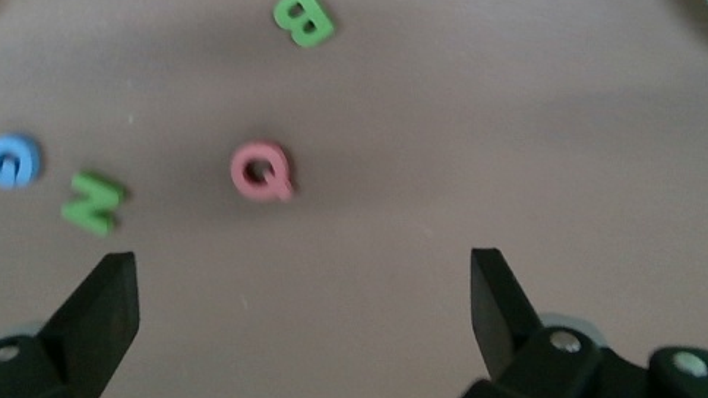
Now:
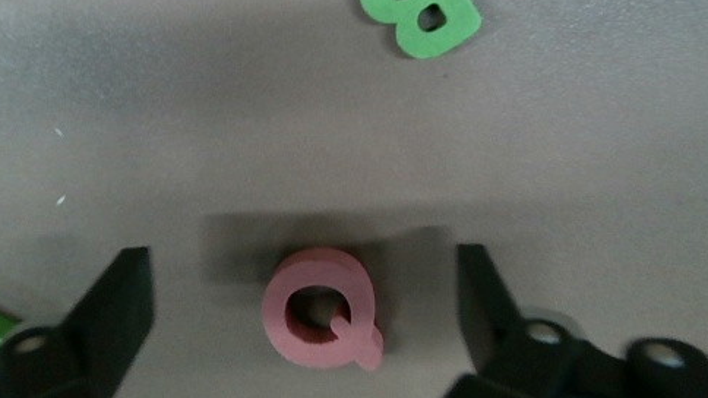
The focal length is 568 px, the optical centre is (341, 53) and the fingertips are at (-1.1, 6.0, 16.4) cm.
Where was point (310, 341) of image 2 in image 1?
[254, 185]
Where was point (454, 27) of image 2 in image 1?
[320, 32]
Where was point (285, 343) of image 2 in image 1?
[242, 186]
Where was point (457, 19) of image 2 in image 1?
[321, 28]
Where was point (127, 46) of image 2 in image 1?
[163, 40]
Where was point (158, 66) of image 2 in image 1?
[178, 50]
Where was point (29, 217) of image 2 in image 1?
[115, 128]
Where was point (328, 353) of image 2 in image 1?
[263, 192]
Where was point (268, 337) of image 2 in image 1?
[233, 182]
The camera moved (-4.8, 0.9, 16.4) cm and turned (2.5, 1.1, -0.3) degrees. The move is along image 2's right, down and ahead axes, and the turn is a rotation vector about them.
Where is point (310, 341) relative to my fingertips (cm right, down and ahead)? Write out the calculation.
Same point in image 1: (254, 185)
Lens distortion: small
With the camera's turn undone = (254, 185) rotated by (-2.5, -1.1, 0.3) degrees = (241, 211)
Shift in y = 211 − 341 = -130 px
Pixels from centre = 211 − 53 = 158 px
Depth = (focal length × move down − pixels from centre × move ahead) ÷ shift = (568 × 0.9 − 158 × 16.4) ÷ (-130) = (511.2 − 2591.2) ÷ (-130) = -2080 ÷ (-130) = 16.0 cm
Right of the camera = (x − centre x) × depth ÷ focal length = (310 − 341) × 16.0 ÷ 568 = -0.9 cm
Down from the camera = (y − centre y) × depth ÷ focal length = (341 − 53) × 16.0 ÷ 568 = 8.1 cm
From the fingertips = (right, down, depth) − fingertips = (-0.9, 8.1, 16.0) − (-1.1, 6.0, 16.4) = (0.2, 2.1, -0.4) cm
Between the fingers? no
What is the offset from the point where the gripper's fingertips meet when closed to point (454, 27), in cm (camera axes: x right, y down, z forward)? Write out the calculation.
Same point in image 1: (320, 32)
Lens distortion: small
With the camera's turn undone = (320, 32) rotated by (-2.5, -1.1, 0.3) degrees = (309, 57)
Shift in x = 309 − 454 = -145 px
Pixels from centre = 309 − 341 = -32 px
Depth = (focal length × move right − pixels from centre × move ahead) ÷ shift = (568 × (-4.8) − (-32) × 16.4) ÷ (-145) = (-2726.4 − (-524.8)) ÷ (-145) = -2201.6 ÷ (-145) = 15.2 cm
Right of the camera = (x − centre x) × depth ÷ focal length = (454 − 341) × 15.2 ÷ 568 = 3.0 cm
Down from the camera = (y − centre y) × depth ÷ focal length = (27 − 53) × 15.2 ÷ 568 = -0.7 cm
From the fingertips = (right, down, depth) − fingertips = (3.0, -0.7, 15.2) − (-1.1, 6.0, 16.4) = (4.1, -6.7, -1.2) cm
Between the fingers? no
